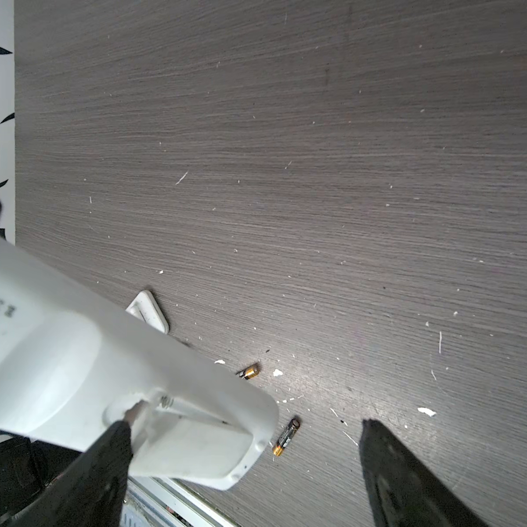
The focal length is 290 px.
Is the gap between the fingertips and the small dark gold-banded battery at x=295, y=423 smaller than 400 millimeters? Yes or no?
Yes.
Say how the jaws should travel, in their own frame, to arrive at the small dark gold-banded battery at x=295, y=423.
Right 51 millimeters, down 183 millimeters, forward 141 millimeters.
